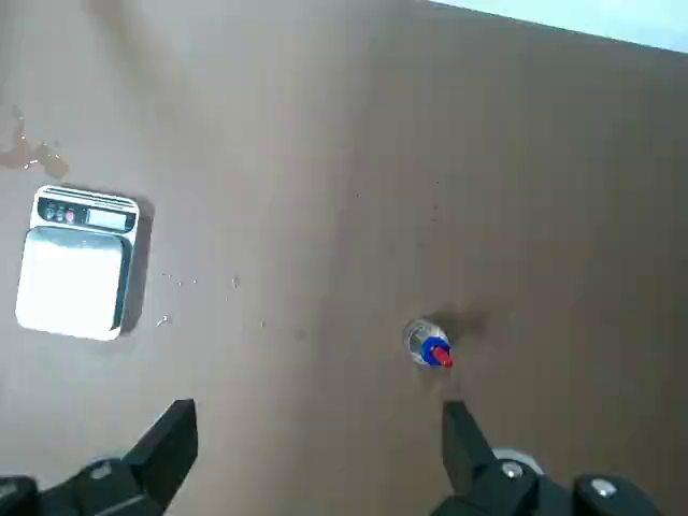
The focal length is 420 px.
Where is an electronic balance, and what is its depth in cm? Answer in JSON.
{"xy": [80, 246], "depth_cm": 57.5}
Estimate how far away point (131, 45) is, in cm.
60.3
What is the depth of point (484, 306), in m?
0.63
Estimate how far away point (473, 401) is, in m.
0.63
